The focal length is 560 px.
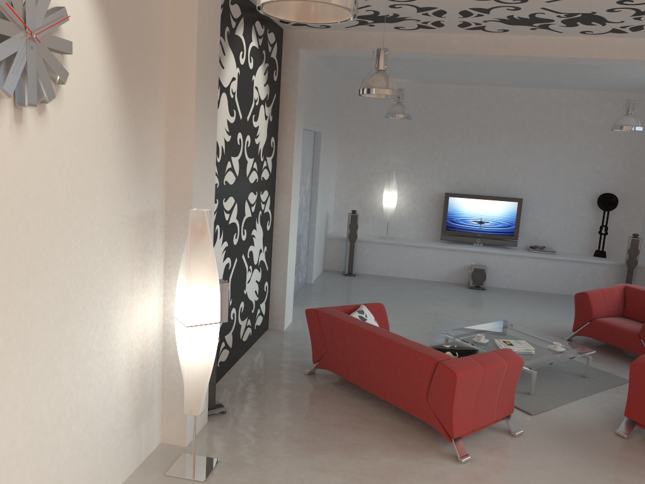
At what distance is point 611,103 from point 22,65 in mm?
9756

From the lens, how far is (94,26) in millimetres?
2866

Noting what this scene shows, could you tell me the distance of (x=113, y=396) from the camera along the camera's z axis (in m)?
3.40

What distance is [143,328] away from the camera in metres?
3.69

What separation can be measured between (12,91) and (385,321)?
4170 millimetres

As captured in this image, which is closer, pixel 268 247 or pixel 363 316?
pixel 363 316

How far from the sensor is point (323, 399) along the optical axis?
16.4 ft

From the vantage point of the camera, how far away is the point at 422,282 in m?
9.87

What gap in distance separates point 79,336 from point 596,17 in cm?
486

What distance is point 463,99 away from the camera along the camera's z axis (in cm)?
1008

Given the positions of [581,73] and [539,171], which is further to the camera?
[539,171]

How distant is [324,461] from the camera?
4.01 m

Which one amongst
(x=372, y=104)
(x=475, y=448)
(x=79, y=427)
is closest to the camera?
(x=79, y=427)

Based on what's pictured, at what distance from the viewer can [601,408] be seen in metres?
5.20

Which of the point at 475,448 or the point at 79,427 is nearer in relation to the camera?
the point at 79,427

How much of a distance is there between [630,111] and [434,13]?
12.2ft

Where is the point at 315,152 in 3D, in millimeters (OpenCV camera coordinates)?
(-116, -1427, 8941)

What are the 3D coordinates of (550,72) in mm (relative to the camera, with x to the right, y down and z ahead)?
(3267, -2429, 7992)

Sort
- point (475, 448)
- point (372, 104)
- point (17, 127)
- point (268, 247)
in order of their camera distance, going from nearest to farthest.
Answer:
point (17, 127), point (475, 448), point (268, 247), point (372, 104)

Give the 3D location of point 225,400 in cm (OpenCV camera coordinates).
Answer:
(-85, 138, 486)

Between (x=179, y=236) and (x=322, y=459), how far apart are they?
189cm

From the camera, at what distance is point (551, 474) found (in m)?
4.03

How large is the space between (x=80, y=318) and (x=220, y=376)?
8.06 feet
